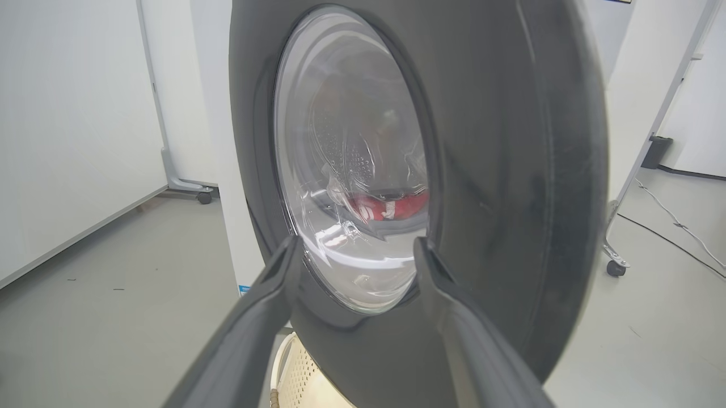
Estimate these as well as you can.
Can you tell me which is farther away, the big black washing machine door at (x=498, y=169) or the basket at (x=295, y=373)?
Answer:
the basket
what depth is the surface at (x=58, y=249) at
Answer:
roughly 79.8 cm
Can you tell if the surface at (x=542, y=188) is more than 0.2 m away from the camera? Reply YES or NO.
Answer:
NO
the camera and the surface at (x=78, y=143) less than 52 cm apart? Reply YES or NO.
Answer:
NO
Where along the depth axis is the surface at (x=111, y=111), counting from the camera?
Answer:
roughly 90.6 cm
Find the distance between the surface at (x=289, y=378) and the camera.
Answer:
roughly 45.4 cm
